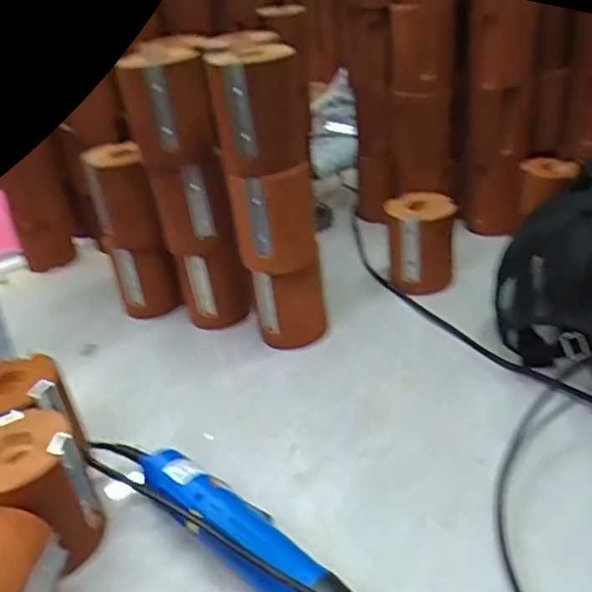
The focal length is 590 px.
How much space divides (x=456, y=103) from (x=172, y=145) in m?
0.371

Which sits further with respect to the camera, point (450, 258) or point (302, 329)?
point (450, 258)

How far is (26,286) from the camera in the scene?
0.852 meters

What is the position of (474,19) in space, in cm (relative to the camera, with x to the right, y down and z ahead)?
(21.7, -33.5, 71.5)

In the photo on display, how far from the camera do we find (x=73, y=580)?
425mm

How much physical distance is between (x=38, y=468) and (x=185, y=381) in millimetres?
238

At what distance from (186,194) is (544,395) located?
398 millimetres

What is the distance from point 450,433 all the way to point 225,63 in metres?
0.367

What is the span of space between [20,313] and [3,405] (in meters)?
0.366

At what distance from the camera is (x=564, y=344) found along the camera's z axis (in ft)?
1.711

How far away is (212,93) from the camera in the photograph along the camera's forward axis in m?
0.520

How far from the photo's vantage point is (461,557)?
0.404m

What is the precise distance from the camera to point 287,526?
450mm

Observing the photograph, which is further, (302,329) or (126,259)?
(126,259)

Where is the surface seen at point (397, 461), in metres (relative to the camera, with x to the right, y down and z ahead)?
(0.084, 0.138, 0.490)

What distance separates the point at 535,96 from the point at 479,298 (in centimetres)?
29.5

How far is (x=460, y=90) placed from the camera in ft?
2.369

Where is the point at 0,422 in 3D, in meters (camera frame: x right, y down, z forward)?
(-0.217, 0.093, 0.432)

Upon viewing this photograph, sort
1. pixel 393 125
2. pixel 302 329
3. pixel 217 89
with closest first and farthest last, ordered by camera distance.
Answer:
pixel 217 89
pixel 302 329
pixel 393 125

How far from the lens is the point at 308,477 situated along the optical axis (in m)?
0.483

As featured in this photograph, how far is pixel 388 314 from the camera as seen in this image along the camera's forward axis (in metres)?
0.651

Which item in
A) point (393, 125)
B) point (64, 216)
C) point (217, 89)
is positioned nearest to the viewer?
point (217, 89)
